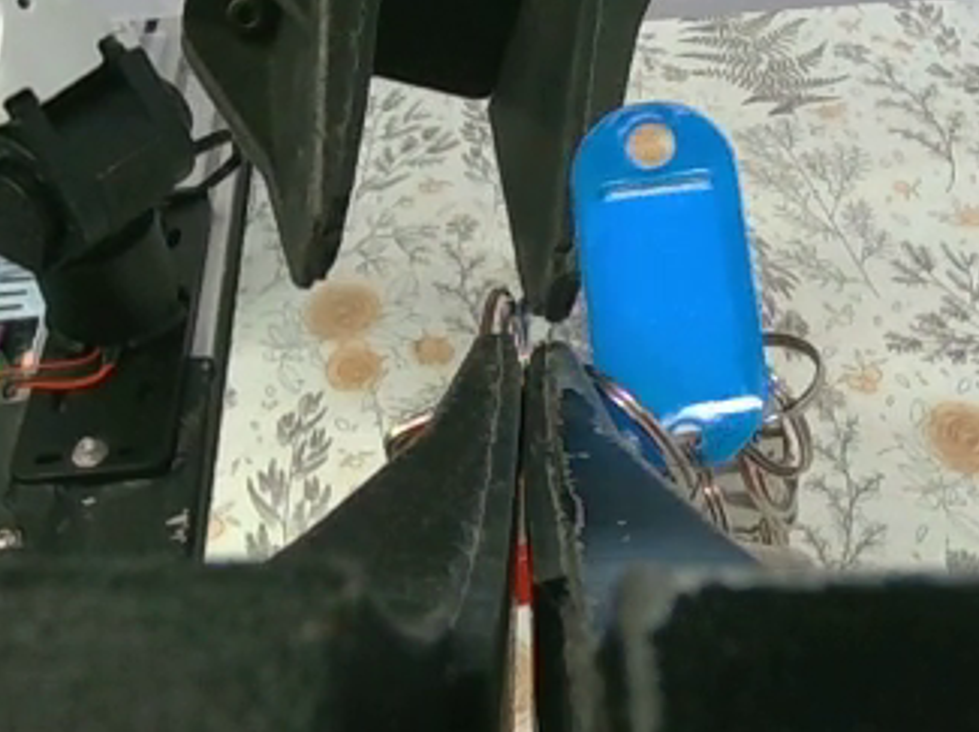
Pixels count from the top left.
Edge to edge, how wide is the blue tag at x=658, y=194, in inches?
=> 0.8 inches
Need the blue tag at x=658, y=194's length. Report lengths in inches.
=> 1.6 inches
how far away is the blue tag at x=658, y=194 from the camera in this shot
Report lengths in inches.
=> 5.9 inches
